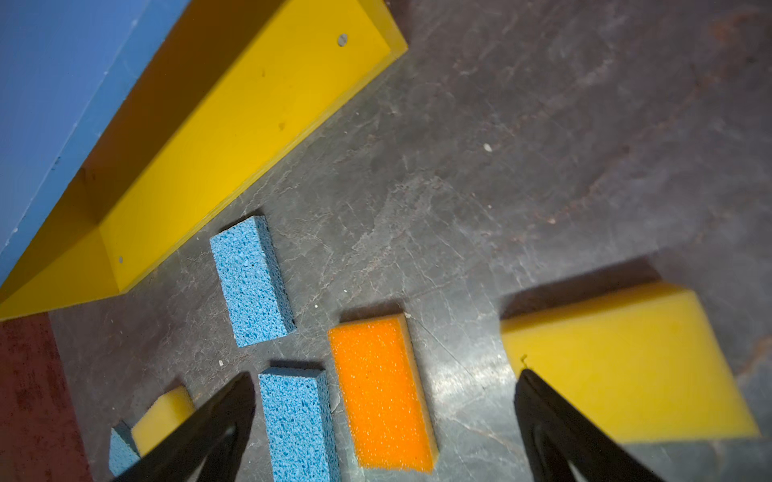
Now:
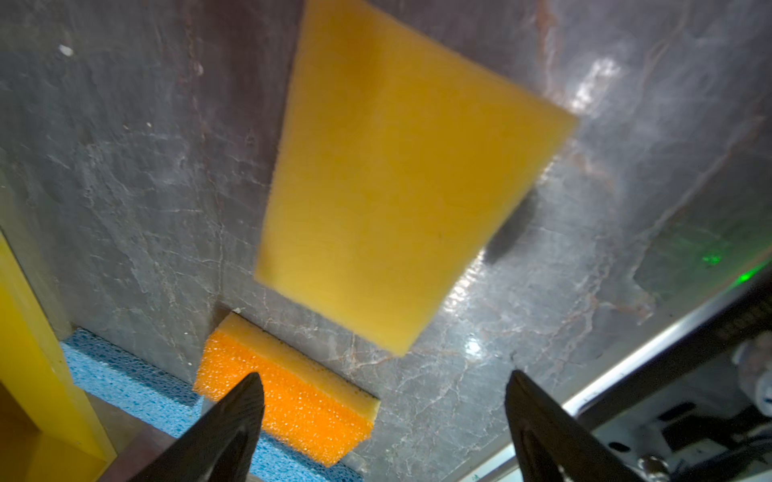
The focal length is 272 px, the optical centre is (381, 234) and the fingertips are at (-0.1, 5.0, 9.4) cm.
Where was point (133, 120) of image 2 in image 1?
[483, 197]
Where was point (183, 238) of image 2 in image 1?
[429, 256]
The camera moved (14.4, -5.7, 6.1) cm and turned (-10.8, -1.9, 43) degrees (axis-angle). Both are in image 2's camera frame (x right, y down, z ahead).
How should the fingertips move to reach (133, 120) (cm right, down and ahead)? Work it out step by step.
Match in image 1: (483, 197)
Lens distortion: small
With the camera's turn undone = (483, 197) rotated by (10.8, 1.9, -43) degrees = (423, 77)
Disparity in x = 423 − 133 = 290 px
Pixels from centre = 423 − 381 = 42 px
Depth = (focal length × move right − pixels from centre × move ahead) ÷ disparity = (272 × 14.4 − 42 × 6.1) ÷ 290 = (3916.8 − 256.2) ÷ 290 = 3660.6 ÷ 290 = 12.6 cm
Right of the camera ≈ -11.5 cm
Down from the camera ≈ -5.0 cm
From the fingertips = (right, down, depth) − fingertips = (-11.5, -5.0, 12.6) − (-0.1, 5.0, 9.4) = (-11.4, -10.0, 3.2) cm
Between the fingers? no
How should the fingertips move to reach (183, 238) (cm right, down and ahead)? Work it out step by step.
Match in image 1: (429, 256)
Lens distortion: small
With the camera's turn undone = (429, 256) rotated by (10.8, 1.9, -43) degrees = (422, 166)
Disparity in x = 422 − 183 = 239 px
Pixels from centre = 422 − 381 = 41 px
Depth = (focal length × move right − pixels from centre × move ahead) ÷ disparity = (272 × 14.4 − 41 × 6.1) ÷ 239 = (3916.8 − 250.1) ÷ 239 = 3666.7 ÷ 239 = 15.3 cm
Right of the camera = (x − centre x) × depth ÷ focal length = (183 − 381) × 15.3 ÷ 272 = -11.1 cm
Down from the camera = (y − centre y) × depth ÷ focal length = (238 − 234) × 15.3 ÷ 272 = 0.2 cm
From the fingertips = (right, down, depth) − fingertips = (-11.1, 0.2, 15.3) − (-0.1, 5.0, 9.4) = (-11.0, -4.8, 5.9) cm
Between the fingers? no
